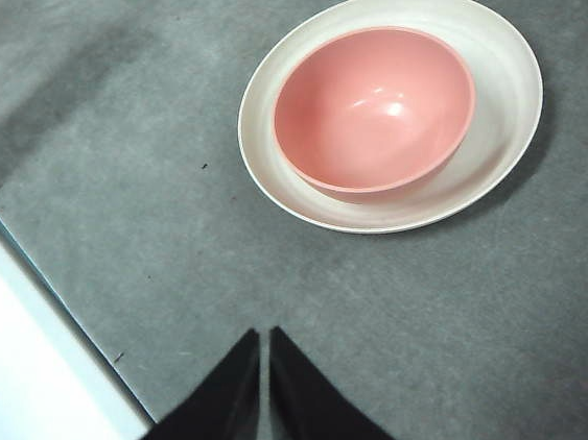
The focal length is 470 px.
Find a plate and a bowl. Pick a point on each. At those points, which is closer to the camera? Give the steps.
Plate: pixel (504, 119), depth ≈ 30.2 cm
Bowl: pixel (374, 107), depth ≈ 35.0 cm
Compare the depths: 30.2 < 35.0
Closer to the camera: plate
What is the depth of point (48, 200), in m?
0.412
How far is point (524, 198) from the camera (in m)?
0.290
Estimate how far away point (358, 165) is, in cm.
33.6
